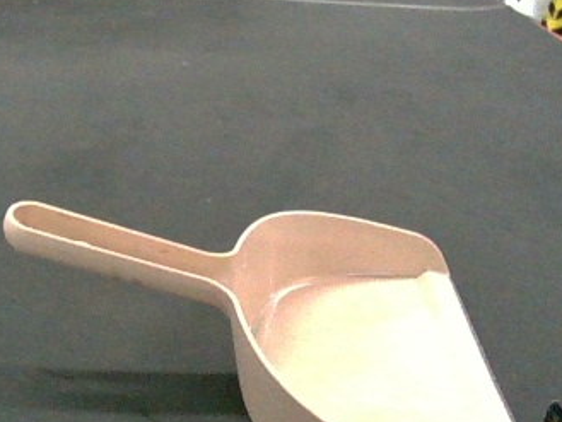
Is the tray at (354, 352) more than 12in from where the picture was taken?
Yep.

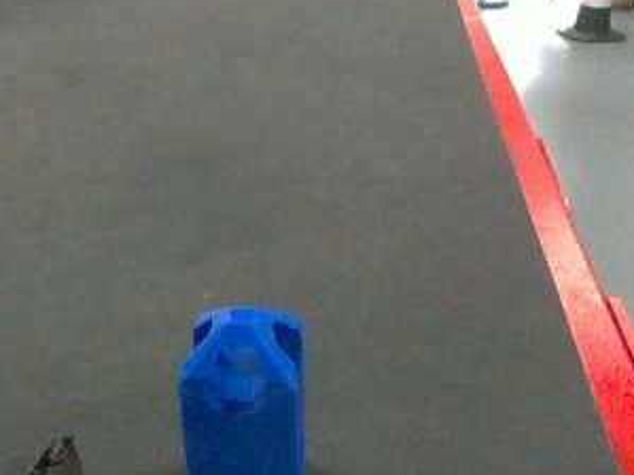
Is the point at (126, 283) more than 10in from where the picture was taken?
Yep.

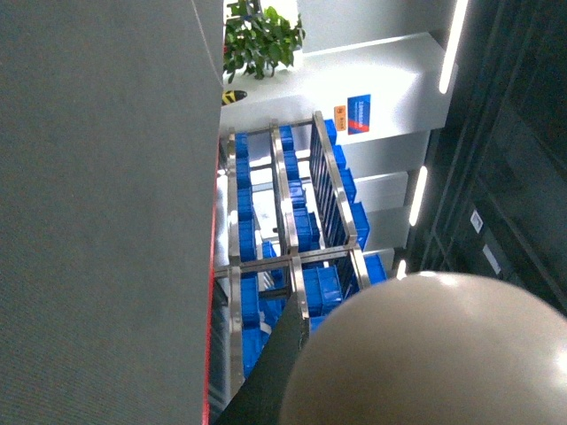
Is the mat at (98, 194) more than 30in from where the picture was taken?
Nope.

